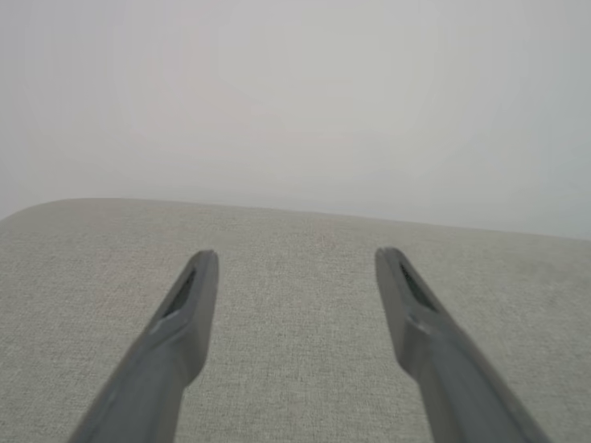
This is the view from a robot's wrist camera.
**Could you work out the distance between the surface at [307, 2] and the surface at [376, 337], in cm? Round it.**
39

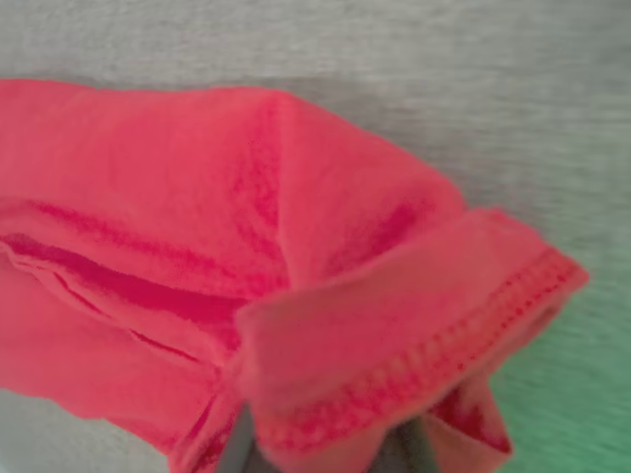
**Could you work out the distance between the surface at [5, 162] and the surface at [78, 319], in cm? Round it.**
7

